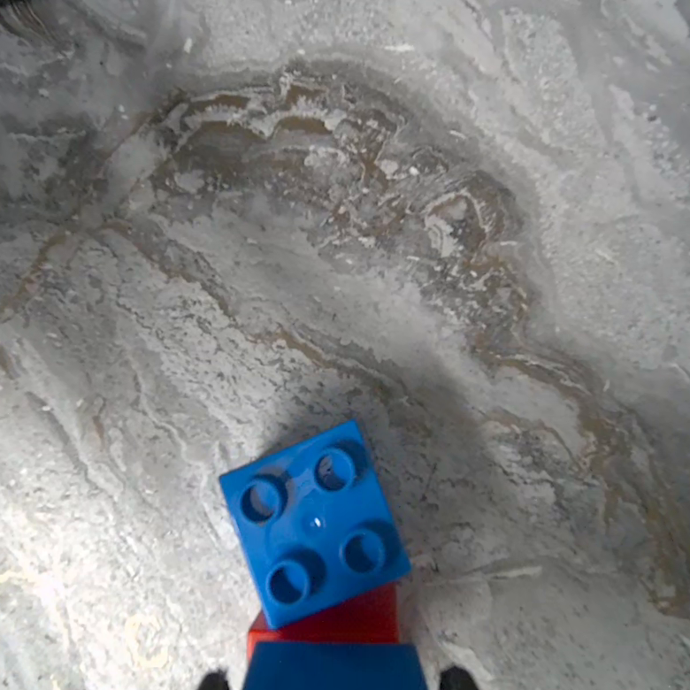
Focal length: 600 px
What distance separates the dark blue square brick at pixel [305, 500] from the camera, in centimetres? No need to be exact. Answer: 12 cm
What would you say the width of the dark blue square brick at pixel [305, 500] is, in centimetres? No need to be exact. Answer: 3 cm
